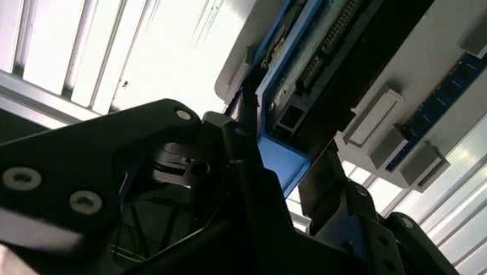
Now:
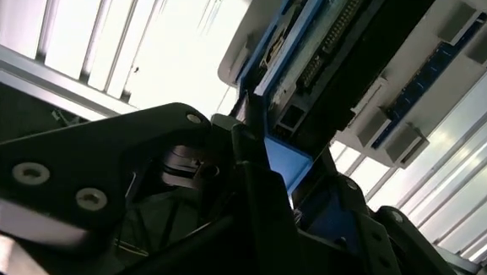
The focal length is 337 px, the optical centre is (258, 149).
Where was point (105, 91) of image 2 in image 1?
[90, 107]
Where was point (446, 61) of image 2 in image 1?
[471, 76]
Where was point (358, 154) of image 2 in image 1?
[369, 174]
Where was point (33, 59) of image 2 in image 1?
[10, 73]
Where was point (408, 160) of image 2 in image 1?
[426, 183]
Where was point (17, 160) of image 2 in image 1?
on the gripper
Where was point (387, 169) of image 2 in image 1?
[401, 190]
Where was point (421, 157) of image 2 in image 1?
[440, 180]
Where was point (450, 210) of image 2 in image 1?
[468, 232]
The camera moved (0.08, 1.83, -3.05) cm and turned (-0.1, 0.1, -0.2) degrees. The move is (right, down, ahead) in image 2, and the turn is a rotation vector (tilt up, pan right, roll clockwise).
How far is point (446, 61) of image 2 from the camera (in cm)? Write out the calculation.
In image 1: (471, 76)
Lens distortion: small
Corrected for the turn = (471, 76) rotated by (0.1, -0.1, 0.2) degrees = (471, 76)
Shift in x = 471 − 446 = 25 px
Pixels from centre = 471 − 258 = 213 px
Depth = (focal length × move right − pixels from centre × move ahead) / shift = (337 × 0.08 − 213 × (-3.05)) / 25 = (26.96 − (-649.65)) / 25 = 676.61 / 25 = 27.1 cm
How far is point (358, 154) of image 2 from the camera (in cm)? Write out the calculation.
In image 1: (369, 174)
Lens distortion: small
Corrected for the turn = (369, 174) rotated by (0.1, -0.1, 0.2) degrees = (368, 174)
Shift in y = 174 − 154 = 20 px
Pixels from centre = 174 − 149 = 25 px
Depth = (focal length × move down − pixels from centre × move ahead) / shift = (337 × 1.83 − 25 × (-3.05)) / 20 = (616.71 − (-76.25)) / 20 = 692.96 / 20 = 34.6 cm
